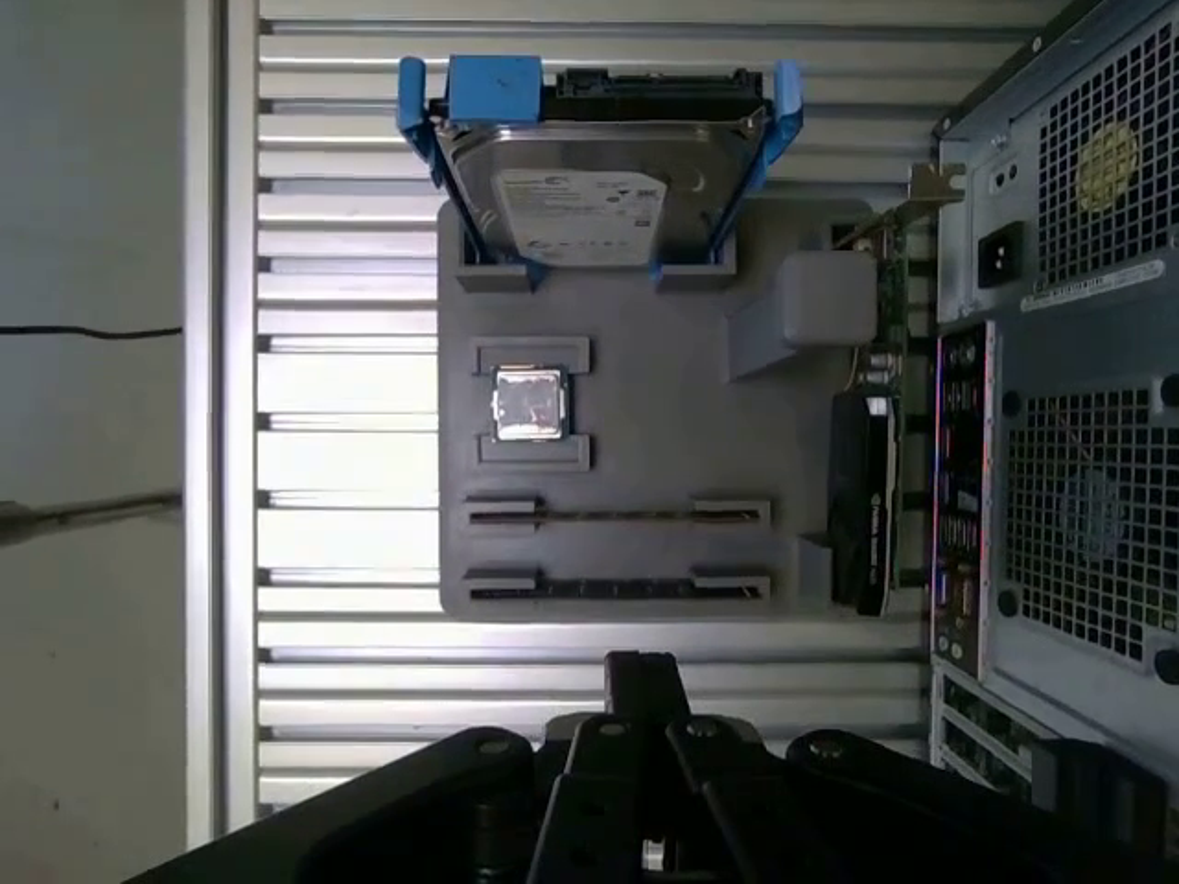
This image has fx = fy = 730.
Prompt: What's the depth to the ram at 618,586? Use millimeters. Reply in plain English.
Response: Looking through the camera, the ram at 618,586 is about 356 millimeters away.

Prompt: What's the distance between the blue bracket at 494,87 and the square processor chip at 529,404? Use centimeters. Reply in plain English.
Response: The Euclidean distance from the blue bracket at 494,87 to the square processor chip at 529,404 measures 16.2 centimeters.

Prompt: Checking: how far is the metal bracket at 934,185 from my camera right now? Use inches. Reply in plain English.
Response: The estimated depth of the metal bracket at 934,185 from the camera is 9.4 inches.

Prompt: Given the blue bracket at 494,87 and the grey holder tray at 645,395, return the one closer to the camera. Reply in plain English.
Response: Checking the blue bracket at 494,87 against the grey holder tray at 645,395, the one with less depth is the blue bracket.

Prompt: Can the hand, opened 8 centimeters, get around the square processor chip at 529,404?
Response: yep

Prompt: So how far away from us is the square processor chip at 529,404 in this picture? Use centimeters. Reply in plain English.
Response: The camera is separated from the square processor chip at 529,404 by 34.6 centimeters.

